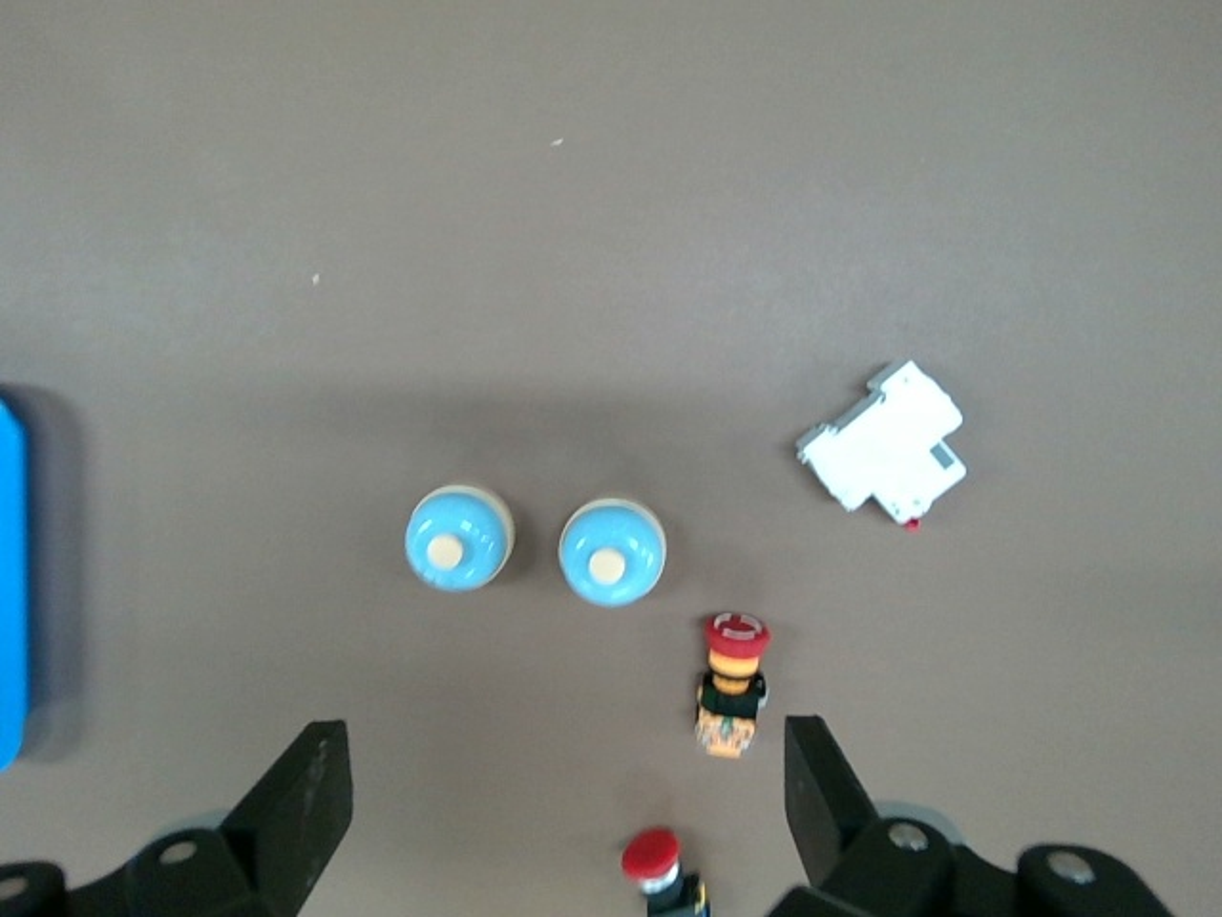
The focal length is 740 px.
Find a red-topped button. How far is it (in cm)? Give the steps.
Position in the image: (652, 854)
Edge pixels: (632, 877), (671, 831)
Span in pixels = √((671 - 632)² + (877 - 831)²) = 60 px
Real span ≈ 3.6 cm
Distance = focal length × real span / span in pixels = 740 × 3.6 / 60 = 44.4 cm
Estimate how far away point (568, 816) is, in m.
0.48
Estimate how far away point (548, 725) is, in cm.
47.3
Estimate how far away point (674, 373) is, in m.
0.43
